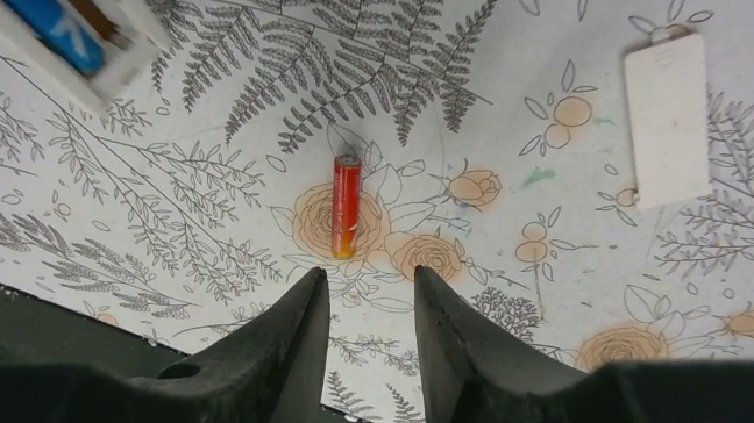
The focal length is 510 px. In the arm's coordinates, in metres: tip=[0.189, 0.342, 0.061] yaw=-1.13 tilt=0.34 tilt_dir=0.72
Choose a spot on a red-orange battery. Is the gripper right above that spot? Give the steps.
Red-orange battery: at (346, 163)
Spot straight below the gripper: (386, 186)
Error right in the image ≈ -0.015 m
Error up in the image ≈ 0.011 m
Image right, in the arm's axes = (cos(yaw), sin(yaw)) = (cos(-1.13), sin(-1.13)) = (0.427, -0.904)
Image up, in the arm's axes = (-sin(yaw), cos(yaw)) = (0.904, 0.427)
Move = error right * image right + error up * image up = -0.015 * (0.427, -0.904) + 0.011 * (0.904, 0.427) = (0.004, 0.018) m
New position = tip + move = (0.189, 0.342) + (0.004, 0.018) = (0.193, 0.360) m
Length of the move = sqrt(0.004^2 + 0.018^2) = 0.018 m
Lined up (within 0.02 m)? 0.018 < 0.02, so yes
